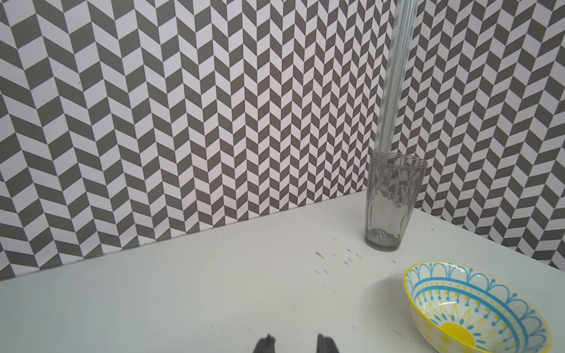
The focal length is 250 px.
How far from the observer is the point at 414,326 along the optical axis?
0.273 meters

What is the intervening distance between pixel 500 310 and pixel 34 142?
0.582 m

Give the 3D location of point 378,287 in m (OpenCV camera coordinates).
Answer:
(0.130, 0.142, 0.333)

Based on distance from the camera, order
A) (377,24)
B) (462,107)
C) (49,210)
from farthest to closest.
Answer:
(377,24)
(462,107)
(49,210)

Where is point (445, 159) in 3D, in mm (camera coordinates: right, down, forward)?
(366, -35, 574)

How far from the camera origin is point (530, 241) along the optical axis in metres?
0.463

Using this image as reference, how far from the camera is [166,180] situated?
0.431 m

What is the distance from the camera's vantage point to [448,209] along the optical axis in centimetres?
57.7

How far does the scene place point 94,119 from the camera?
365 millimetres

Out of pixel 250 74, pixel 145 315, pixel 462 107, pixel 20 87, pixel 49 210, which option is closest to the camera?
pixel 145 315

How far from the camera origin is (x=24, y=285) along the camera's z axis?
0.315 m

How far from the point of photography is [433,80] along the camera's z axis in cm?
57.9

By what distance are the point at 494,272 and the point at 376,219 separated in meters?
0.187

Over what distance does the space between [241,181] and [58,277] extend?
11.79 inches

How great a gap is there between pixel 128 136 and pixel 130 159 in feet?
0.108

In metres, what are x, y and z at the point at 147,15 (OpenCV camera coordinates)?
(-0.184, -0.203, 0.370)

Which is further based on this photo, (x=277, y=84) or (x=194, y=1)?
(x=277, y=84)

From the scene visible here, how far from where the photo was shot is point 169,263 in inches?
14.22

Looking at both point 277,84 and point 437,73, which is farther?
point 437,73

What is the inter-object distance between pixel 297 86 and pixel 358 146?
0.765ft

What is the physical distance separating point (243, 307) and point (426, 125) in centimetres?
55.3

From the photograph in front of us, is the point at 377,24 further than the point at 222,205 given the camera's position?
Yes

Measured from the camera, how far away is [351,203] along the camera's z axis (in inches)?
22.85
